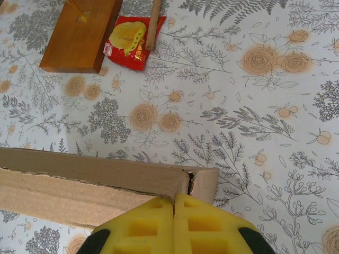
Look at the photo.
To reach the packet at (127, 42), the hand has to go left.
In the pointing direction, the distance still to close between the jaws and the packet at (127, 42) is 27.2 cm.
